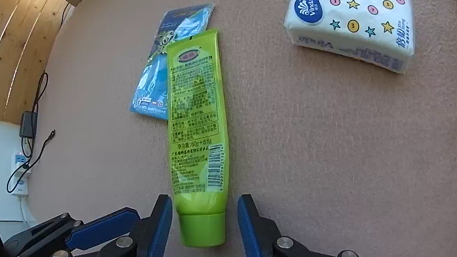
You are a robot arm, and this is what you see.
> After the wrist spins the camera half a turn around its viewing axis, where would the blue card packet @ 153,81 be relative to the white tissue pack: left or right?
right
> Cutting a taut straight cable from the camera to each object, which object, the blue card packet @ 153,81 or the white tissue pack, gets the shorter cable?
the white tissue pack
> Rebuilding this photo as paper cutout layers, should the lime green tube be placed in front of the white tissue pack?
no
> From the camera's view, the space between the lime green tube and the white tissue pack lies on which side of the lime green tube, right or left?
right
> If each object's y is its pixel distance from the top edge of the image, which is farther from zero, the lime green tube or the blue card packet @ 153,81?
the lime green tube
> To push the blue card packet @ 153,81 off the nearer of the photo's left and right edges, which side of it do I poke, left or right?
right
